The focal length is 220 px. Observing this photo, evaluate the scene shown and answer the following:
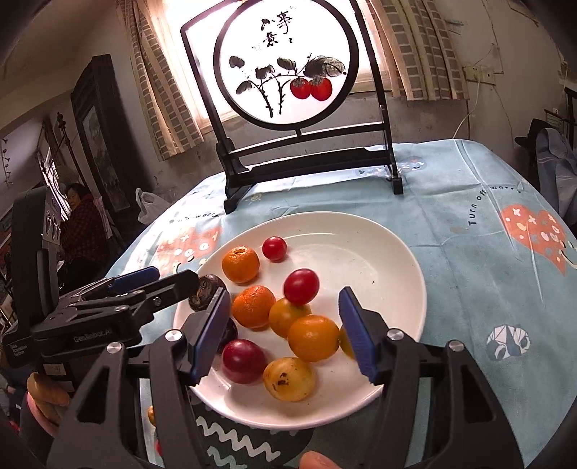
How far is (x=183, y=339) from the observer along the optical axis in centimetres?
7.3

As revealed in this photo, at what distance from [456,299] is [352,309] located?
14.8 centimetres

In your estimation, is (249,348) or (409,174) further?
(409,174)

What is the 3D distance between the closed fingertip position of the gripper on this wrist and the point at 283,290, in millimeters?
53

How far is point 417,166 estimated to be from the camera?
1.283 ft

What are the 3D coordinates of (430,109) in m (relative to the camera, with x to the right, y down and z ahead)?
(0.650, -0.563, 0.721)

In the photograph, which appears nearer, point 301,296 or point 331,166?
point 301,296

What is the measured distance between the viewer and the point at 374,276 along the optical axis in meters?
0.22

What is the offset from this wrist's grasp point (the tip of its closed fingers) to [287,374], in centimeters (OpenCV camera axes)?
(0.0, 6.0, 0.2)

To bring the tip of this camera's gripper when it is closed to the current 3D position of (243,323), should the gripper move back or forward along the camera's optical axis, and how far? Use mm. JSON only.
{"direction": "forward", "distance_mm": 71}

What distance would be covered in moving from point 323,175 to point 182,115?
3.157 ft

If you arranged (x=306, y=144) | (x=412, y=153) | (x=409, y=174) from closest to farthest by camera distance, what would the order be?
(x=409, y=174) → (x=412, y=153) → (x=306, y=144)

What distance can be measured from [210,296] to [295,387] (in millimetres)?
131

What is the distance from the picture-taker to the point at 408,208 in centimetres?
30.0

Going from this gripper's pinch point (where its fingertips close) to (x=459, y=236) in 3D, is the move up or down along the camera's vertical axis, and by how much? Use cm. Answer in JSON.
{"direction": "up", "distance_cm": 3.4}

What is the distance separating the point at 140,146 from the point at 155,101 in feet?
1.85

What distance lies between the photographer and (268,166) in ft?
1.53

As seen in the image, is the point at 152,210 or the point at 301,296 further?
the point at 152,210

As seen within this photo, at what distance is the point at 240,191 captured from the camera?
0.50m

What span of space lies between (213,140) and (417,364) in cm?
131.1

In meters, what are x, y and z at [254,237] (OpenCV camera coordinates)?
(-0.043, 0.003, 0.306)

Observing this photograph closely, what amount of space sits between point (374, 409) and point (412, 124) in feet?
3.48

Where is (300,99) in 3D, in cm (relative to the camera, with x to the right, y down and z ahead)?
(2.7, -25.2, 35.7)

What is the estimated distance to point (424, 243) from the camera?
234mm

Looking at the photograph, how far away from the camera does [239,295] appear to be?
0.691ft

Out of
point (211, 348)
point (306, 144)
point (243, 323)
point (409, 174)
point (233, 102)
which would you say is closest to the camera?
point (211, 348)

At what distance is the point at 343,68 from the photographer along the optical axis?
0.28m
